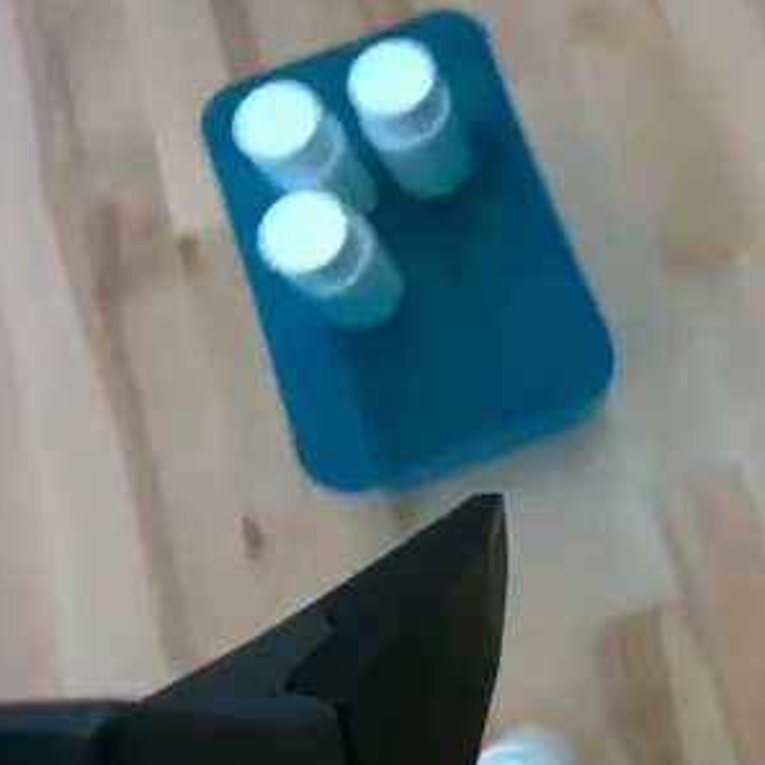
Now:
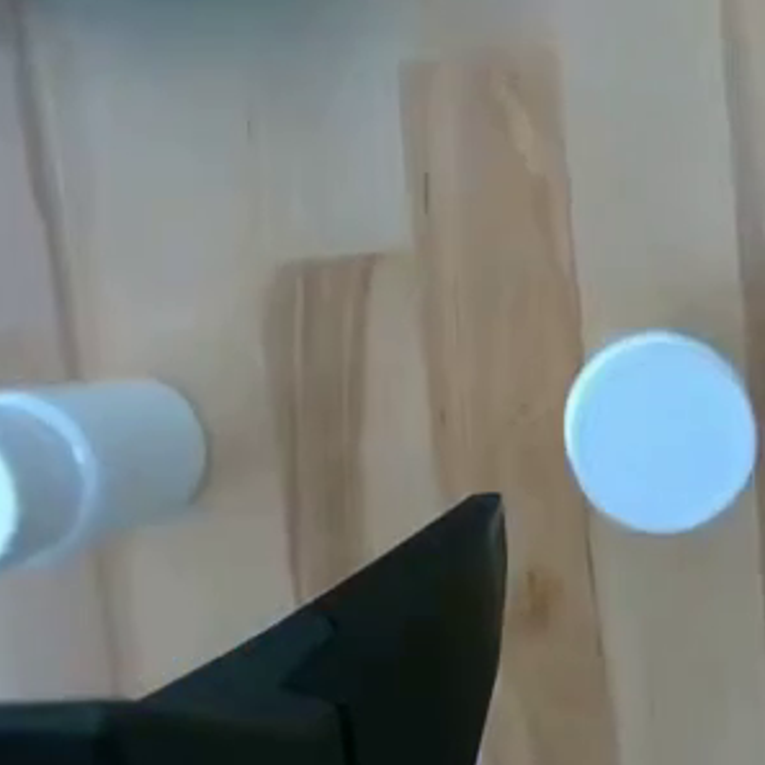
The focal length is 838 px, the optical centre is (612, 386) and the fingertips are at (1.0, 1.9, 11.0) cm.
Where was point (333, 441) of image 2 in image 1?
[658, 733]
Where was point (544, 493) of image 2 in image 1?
out of view
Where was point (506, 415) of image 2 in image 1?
[764, 683]
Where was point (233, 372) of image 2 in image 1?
[584, 701]
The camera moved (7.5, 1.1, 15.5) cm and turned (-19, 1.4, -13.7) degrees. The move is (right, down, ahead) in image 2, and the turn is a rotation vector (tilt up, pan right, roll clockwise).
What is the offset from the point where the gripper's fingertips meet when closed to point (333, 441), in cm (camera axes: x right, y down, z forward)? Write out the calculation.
In image 1: (658, 733)
Lens distortion: small
Without the rotation = (658, 733) rotated by (19, -1.4, 13.7) degrees = (589, 438)
Parallax in x = 589 - 333 = 256 px
Pixels from centre = 589 - 612 = -23 px
Depth = (focal length * move right - pixels from centre * move ahead) / parallax = (838 * 7.5 - (-23) * 15.5) / 256 = (6285 - (-356.5)) / 256 = 6641.5 / 256 = 25.9 cm
Right of the camera = (x - centre x) * depth / focal length = (333 - 612) * 25.9 / 838 = -8.6 cm
Down from the camera = (y - centre y) * depth / focal length = (441 - 386) * 25.9 / 838 = 1.7 cm
Offset = (right, down, depth) - fingertips = (-8.6, 1.7, 25.9) - (1.0, 1.9, 11.0) = (-9.6, -0.2, 14.9) cm
If I closed now, would that point be between the fingertips? no
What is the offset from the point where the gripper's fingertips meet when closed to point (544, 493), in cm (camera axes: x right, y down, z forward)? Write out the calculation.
In image 1: out of view, so can't triangulate
Depth ~ 26.2 cm
Right of the camera = (x - centre x) * depth / focal length = (544 - 612) * 26.2 / 838 = -2.1 cm
Down from the camera = (y - centre y) * depth / focal length = (493 - 386) * 26.2 / 838 = 3.3 cm
Offset = (right, down, depth) - fingertips = (-2.1, 3.3, 26.2) - (1.0, 1.9, 11.0) = (-3.1, 1.4, 15.2) cm
If I closed now, would that point be between the fingertips? no
